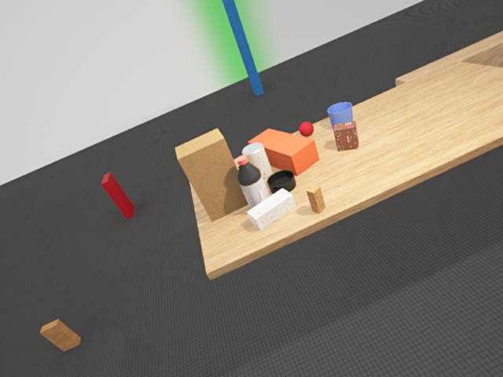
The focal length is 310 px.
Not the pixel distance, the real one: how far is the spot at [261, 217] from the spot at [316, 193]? around 160 mm
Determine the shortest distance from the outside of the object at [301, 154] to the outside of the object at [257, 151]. around 14 mm
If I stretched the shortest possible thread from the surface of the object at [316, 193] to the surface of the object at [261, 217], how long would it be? around 59 mm
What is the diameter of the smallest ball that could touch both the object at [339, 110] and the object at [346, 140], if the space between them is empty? around 92 mm
